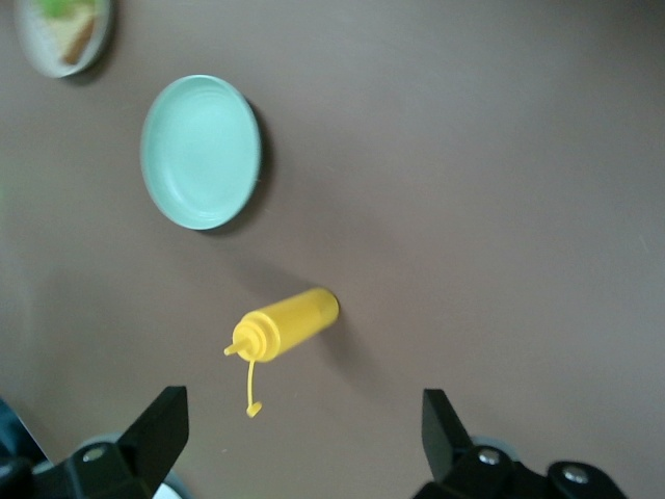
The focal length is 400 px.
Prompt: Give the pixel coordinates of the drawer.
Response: I can't tell, because I don't see any drawer.

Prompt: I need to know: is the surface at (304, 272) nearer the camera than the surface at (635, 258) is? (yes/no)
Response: no

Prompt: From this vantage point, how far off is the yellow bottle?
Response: 15.1 inches

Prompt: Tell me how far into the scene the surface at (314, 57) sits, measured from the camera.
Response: 18.3 inches

